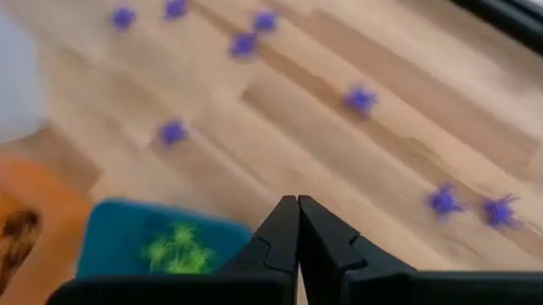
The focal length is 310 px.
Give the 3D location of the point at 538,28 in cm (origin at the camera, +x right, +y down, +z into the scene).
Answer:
(21.7, -10.1, 25.0)

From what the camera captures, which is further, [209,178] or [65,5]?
[65,5]

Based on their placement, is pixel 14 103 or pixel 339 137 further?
pixel 14 103

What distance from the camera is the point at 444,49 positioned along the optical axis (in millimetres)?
270

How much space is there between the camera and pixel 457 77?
26.6cm

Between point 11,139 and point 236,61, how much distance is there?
24.8cm

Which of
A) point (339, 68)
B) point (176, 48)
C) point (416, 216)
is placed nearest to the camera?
point (416, 216)

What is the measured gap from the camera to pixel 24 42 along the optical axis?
1.075 ft

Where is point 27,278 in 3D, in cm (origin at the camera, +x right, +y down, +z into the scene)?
(-22.9, 11.8, 28.5)

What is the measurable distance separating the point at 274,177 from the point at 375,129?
0.098 meters

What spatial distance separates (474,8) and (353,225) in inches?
8.50

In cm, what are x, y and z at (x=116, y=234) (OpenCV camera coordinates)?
(-12.6, 6.6, 24.8)

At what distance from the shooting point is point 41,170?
1.008 ft

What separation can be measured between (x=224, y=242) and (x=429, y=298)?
0.834 ft

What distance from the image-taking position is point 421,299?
3.5 centimetres

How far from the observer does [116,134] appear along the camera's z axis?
0.303 metres

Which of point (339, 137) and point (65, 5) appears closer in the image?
point (339, 137)

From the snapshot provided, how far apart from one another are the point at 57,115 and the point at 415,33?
35.6cm

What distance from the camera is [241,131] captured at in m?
0.287

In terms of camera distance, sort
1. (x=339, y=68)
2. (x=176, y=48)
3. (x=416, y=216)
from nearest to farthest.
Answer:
(x=416, y=216), (x=339, y=68), (x=176, y=48)

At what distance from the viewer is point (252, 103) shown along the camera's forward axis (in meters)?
0.288

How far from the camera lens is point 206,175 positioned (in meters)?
0.286

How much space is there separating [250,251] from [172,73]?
10.71 inches
